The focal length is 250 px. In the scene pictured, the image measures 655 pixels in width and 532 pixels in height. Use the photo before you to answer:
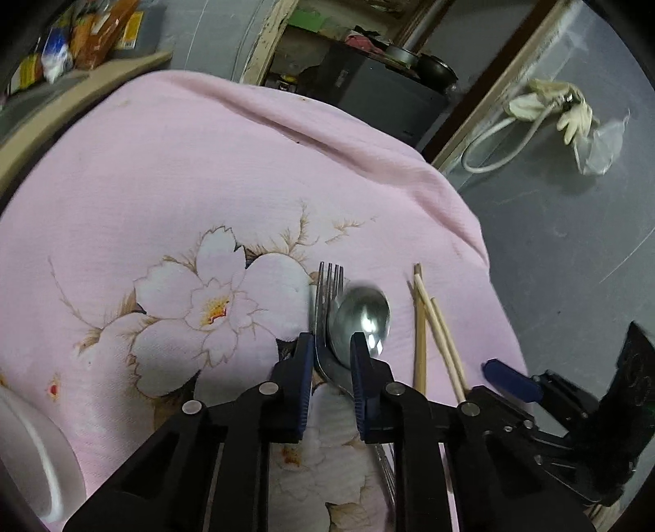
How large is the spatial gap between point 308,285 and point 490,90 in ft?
3.142

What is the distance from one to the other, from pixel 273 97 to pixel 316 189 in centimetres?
15.9

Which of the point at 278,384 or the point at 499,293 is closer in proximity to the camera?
the point at 278,384

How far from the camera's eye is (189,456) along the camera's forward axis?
45mm

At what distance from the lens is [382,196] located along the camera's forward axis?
0.239 m

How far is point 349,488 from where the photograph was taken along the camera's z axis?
8.8 cm

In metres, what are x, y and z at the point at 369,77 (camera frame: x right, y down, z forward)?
(0.164, -0.803, 0.775)

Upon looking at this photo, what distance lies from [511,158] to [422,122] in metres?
0.541

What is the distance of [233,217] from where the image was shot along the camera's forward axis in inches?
5.69

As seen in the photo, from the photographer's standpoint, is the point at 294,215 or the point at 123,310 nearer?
the point at 123,310

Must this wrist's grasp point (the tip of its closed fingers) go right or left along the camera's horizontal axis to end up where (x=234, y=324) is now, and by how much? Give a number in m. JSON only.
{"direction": "left", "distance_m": 0.044}

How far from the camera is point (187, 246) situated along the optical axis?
12.1 cm

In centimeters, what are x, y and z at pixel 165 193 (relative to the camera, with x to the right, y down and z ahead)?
(-10.5, -5.3, 13.0)

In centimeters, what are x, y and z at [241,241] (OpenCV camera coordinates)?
(-5.1, -2.0, 13.8)

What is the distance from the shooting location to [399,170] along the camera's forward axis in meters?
0.244

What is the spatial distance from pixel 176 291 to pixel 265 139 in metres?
0.165

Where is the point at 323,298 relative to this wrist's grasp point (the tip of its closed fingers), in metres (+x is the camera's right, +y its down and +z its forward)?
(-0.003, -0.022, 0.012)

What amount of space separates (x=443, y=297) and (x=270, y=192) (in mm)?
159

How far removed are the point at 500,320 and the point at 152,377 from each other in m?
0.282

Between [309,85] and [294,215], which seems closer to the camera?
[294,215]

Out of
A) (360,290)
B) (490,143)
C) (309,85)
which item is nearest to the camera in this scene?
(360,290)

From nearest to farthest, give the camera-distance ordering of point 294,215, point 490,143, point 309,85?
1. point 294,215
2. point 490,143
3. point 309,85

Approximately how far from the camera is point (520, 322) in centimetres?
60.8

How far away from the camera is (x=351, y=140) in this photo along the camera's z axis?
22.5 cm

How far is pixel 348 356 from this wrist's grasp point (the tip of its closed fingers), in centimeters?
1.4

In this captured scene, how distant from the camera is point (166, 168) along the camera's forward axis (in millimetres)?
140

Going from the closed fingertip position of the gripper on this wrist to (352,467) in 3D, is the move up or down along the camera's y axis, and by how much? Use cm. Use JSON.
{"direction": "down", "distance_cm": 5.8}
